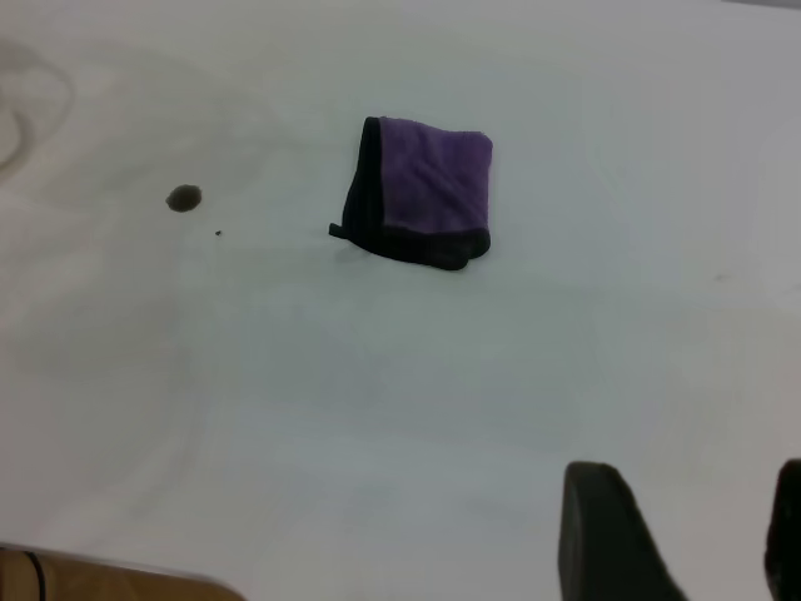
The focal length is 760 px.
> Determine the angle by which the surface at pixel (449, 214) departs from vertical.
84 deg
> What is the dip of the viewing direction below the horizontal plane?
59 deg
